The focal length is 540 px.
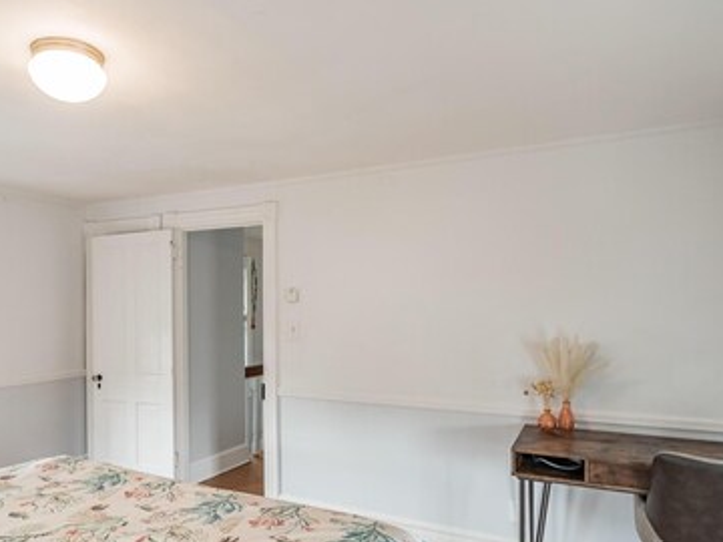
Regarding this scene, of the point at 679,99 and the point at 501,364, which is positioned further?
the point at 501,364

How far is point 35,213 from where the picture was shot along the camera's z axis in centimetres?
381

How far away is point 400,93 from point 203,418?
3.13 metres

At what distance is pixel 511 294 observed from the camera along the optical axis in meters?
3.03

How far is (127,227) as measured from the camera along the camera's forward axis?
13.3ft

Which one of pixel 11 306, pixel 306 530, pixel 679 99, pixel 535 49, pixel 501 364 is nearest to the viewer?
pixel 306 530

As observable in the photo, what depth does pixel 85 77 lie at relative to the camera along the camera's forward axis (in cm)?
174

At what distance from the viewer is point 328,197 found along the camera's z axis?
3.49 meters

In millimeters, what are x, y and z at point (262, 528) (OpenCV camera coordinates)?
(-328, 844, 1649)

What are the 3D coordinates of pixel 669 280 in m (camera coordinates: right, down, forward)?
(1.46, 0.06, 2.75)

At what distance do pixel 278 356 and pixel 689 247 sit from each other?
236 centimetres

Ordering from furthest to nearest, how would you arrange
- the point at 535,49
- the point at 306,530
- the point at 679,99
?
the point at 679,99, the point at 535,49, the point at 306,530

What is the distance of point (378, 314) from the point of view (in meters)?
3.32

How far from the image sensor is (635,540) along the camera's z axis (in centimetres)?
266

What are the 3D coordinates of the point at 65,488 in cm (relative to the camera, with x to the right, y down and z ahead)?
(-119, 87, 196)

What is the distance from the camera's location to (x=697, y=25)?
1.86m

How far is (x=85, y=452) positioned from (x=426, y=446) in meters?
2.77

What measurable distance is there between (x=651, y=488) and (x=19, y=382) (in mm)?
3862

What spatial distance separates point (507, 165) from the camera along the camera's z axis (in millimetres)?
3095

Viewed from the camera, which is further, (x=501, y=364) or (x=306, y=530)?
(x=501, y=364)

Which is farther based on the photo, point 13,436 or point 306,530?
point 13,436

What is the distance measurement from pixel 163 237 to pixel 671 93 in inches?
121

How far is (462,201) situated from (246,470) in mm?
2988
